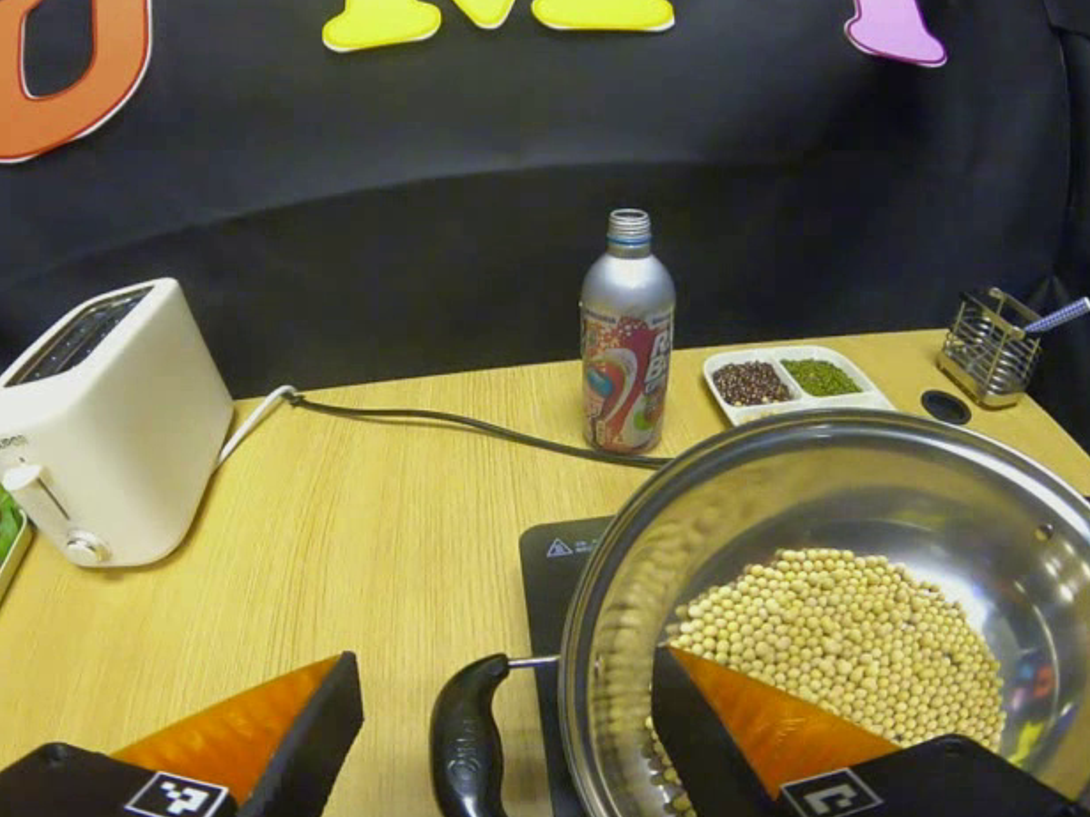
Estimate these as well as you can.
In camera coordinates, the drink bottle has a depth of 328 millimetres.
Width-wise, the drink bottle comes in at 56 millimetres.
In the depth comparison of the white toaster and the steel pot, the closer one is the steel pot.
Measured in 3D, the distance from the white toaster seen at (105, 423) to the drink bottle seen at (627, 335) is 324 millimetres.
